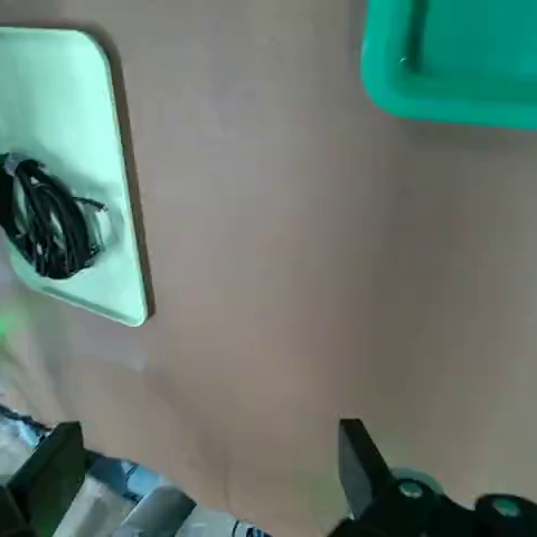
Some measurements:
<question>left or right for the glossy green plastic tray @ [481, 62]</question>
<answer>Right</answer>
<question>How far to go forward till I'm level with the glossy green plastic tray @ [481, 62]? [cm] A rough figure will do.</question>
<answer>16 cm</answer>
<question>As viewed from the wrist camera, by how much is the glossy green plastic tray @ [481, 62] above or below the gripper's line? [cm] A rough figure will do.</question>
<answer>Up by 18 cm</answer>
